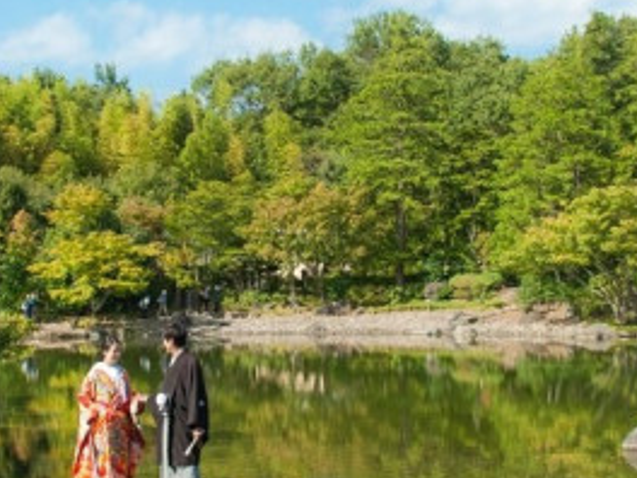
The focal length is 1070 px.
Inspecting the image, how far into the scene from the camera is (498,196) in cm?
3694

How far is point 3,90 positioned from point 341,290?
69.9 ft

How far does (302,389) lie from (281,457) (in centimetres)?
670

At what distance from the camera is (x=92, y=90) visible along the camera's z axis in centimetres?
6052

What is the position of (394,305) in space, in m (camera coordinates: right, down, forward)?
(2.46, 2.16, 35.09)

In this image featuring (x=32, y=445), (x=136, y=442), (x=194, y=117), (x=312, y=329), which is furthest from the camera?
(x=194, y=117)

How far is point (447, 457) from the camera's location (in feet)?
36.1

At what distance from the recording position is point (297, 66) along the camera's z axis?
59254 mm

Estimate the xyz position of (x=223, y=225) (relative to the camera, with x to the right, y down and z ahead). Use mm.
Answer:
(-3253, -455, 36440)

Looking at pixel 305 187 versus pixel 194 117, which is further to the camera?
pixel 194 117

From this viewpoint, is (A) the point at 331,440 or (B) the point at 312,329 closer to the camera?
(A) the point at 331,440

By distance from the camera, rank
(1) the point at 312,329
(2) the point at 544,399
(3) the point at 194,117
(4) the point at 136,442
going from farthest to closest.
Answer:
(3) the point at 194,117 > (1) the point at 312,329 > (2) the point at 544,399 > (4) the point at 136,442

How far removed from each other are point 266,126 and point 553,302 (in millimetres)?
21167

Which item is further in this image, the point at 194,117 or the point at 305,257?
the point at 194,117

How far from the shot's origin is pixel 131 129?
4815 cm

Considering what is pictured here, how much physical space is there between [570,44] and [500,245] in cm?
1249

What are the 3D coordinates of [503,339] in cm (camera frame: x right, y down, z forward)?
(508, 276, 2988)

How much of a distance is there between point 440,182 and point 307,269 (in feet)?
18.4

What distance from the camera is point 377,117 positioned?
37975 millimetres

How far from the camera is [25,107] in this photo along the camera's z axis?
159ft

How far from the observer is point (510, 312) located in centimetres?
3267

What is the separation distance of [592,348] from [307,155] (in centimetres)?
2044

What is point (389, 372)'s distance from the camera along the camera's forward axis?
20.6 meters
